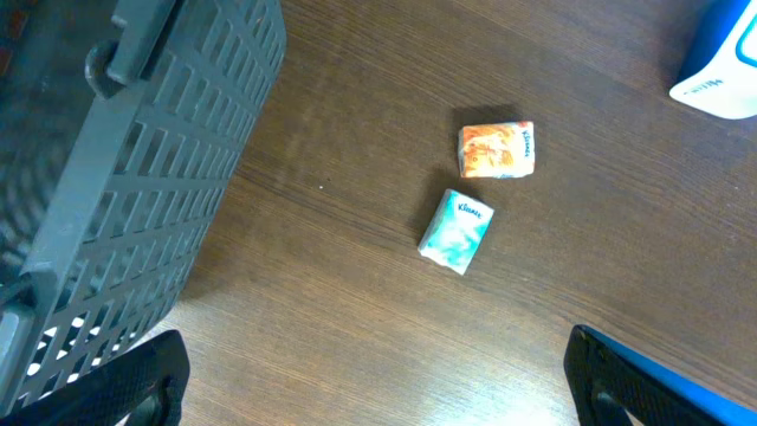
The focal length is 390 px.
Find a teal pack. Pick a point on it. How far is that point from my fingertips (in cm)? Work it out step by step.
Where the fingertips would meet: at (375, 350), depth ~ 9.5 cm
Teal pack: at (458, 226), depth ~ 39.2 cm
Forward = object depth - fingertip depth = 39.2 - 9.5 = 29.7 cm
Right of the fingertips ~ 8.1 cm
Down from the fingertips ~ -2.1 cm
Straight-line distance = sqrt(forward**2 + right**2 + down**2) = sqrt(29.7**2 + 8.1**2 + (-2.1)**2) = 30.9 cm
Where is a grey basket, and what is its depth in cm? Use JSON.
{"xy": [109, 214], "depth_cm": 19.5}
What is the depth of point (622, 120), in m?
0.43
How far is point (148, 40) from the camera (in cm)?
15.9
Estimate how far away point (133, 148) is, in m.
0.19
